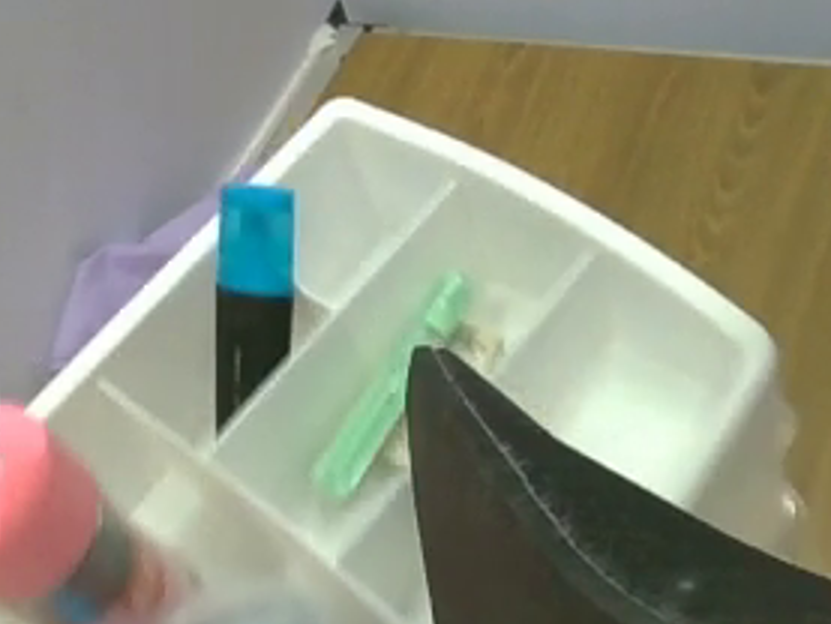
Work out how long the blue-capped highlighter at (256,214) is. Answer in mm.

Maybe 65 mm.

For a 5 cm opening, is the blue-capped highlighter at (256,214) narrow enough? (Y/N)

Y.

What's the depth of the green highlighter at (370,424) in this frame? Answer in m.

I'd say 0.371 m.

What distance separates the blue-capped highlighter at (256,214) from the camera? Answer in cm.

37.0 cm or so.

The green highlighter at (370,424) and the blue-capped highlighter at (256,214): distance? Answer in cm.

About 7.5 cm, straight-line.

